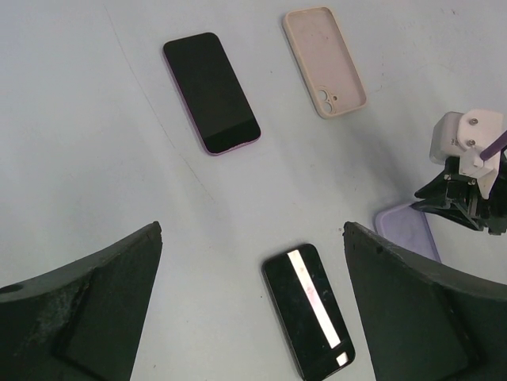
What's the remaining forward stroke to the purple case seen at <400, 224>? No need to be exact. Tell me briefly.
Looks like 15 centimeters.
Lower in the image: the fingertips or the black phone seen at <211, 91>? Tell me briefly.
The fingertips are lower in the image.
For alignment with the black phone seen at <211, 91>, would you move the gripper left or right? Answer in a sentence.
Pretty sure it's left.
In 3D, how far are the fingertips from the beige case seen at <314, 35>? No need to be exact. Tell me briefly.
roughly 36 centimeters
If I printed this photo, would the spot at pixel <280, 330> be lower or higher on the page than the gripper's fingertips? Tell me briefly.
In the photo, the spot at pixel <280, 330> appears lower than the gripper's fingertips.
